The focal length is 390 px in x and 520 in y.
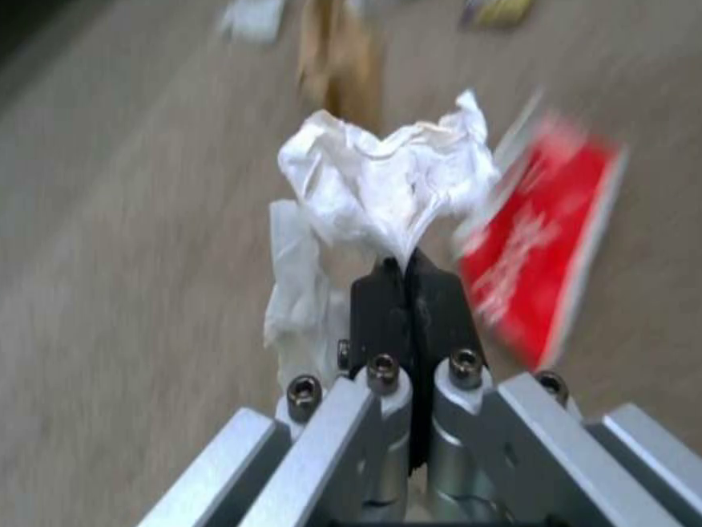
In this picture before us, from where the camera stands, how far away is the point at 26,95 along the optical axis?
69.2cm

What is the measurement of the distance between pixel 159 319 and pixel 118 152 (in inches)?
10.03

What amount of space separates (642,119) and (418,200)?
1.054 feet

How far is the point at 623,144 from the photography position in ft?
1.072

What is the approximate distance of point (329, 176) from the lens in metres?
0.129

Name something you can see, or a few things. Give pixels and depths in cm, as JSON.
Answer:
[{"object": "crumpled white tissue", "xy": [386, 184], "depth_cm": 13.2}]

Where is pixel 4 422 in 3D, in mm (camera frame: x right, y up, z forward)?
(-319, -110, 363)

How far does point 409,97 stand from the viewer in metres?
0.427

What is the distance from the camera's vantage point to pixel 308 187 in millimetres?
130

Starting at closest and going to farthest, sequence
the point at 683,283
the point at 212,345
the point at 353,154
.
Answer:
the point at 353,154
the point at 683,283
the point at 212,345

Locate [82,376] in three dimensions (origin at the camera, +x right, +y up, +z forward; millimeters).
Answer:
(-250, -79, 365)

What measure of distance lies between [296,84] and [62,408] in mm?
358

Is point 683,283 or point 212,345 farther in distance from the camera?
point 212,345

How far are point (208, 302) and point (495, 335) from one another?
25.4cm

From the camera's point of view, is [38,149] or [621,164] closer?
[621,164]

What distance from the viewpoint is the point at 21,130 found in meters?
0.635

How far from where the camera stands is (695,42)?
14.08 inches

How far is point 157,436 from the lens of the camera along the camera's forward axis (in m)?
0.314
